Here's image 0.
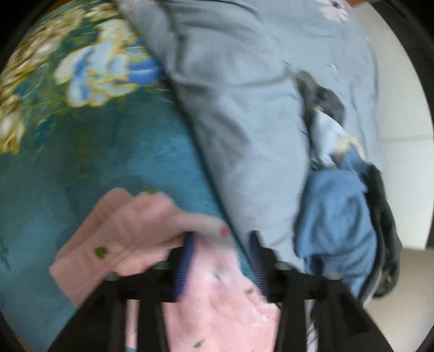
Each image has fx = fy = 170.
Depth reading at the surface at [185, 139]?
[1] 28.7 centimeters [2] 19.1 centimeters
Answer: [2] 19.1 centimeters
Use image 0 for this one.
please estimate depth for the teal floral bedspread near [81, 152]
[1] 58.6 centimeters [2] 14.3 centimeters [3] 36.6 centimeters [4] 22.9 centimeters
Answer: [2] 14.3 centimeters
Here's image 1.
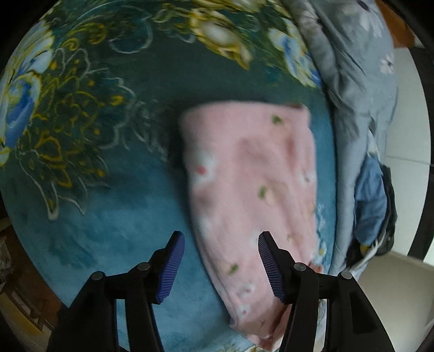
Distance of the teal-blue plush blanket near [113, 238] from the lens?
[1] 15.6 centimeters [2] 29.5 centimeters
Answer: [1] 15.6 centimeters
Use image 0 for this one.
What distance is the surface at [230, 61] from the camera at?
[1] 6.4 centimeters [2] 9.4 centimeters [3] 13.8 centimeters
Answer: [3] 13.8 centimeters
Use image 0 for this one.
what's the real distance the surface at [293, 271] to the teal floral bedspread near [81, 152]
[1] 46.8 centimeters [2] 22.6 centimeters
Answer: [2] 22.6 centimeters
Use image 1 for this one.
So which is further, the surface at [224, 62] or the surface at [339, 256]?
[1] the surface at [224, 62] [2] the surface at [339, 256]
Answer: [2] the surface at [339, 256]
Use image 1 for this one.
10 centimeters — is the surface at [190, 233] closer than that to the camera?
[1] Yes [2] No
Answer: [2] No
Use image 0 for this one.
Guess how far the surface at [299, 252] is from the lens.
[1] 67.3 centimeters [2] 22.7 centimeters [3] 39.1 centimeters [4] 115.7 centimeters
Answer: [2] 22.7 centimeters
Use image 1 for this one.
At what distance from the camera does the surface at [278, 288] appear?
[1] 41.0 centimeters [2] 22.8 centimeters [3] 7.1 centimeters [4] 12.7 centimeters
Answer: [3] 7.1 centimeters
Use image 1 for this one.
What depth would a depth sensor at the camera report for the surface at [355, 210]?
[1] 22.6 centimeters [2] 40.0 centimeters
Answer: [2] 40.0 centimeters
